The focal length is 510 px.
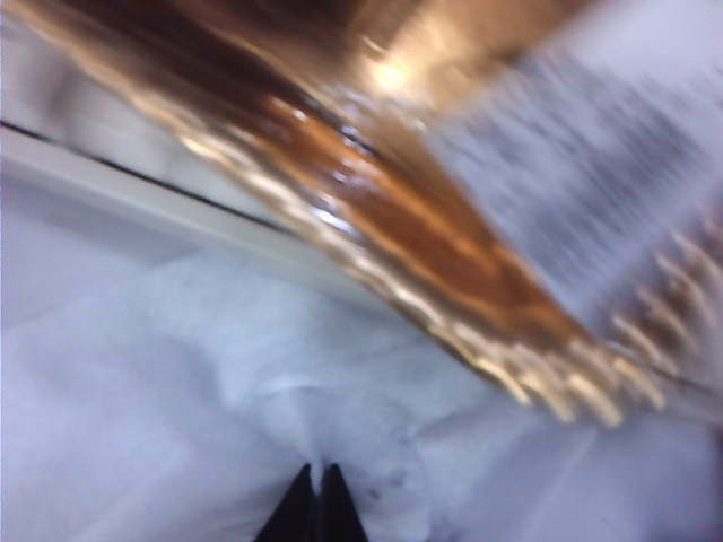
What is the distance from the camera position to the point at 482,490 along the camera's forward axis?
11.7 centimetres

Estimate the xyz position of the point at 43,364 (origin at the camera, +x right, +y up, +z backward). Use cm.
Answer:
(-7.3, -2.1, -11.6)

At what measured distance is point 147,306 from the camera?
124 millimetres

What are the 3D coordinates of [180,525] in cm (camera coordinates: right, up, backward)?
(-4.0, -5.5, -11.0)

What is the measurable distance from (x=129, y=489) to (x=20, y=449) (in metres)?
0.024

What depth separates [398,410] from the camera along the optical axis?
118 mm

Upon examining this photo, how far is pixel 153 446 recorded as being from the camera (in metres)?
0.115

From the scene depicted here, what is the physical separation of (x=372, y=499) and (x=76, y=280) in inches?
3.37

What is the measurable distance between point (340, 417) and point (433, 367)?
0.024 meters

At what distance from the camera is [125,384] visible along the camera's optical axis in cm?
11.8

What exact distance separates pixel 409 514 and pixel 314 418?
29mm

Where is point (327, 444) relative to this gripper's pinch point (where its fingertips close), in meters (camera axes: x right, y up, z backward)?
(0.000, -0.002, -0.019)

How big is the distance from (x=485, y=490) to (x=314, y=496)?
1.96 inches

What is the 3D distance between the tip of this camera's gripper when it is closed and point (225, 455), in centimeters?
3.0

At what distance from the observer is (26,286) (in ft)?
0.395

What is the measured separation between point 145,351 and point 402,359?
2.38 inches

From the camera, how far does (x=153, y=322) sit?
12.3cm

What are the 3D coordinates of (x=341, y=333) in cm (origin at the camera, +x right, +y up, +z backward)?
(-0.6, -1.5, -12.2)

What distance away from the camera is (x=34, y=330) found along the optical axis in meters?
0.118

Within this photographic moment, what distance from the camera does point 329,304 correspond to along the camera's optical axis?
0.124 m

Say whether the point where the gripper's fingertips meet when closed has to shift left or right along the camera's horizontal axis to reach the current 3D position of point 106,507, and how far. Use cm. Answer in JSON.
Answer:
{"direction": "left", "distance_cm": 4.7}
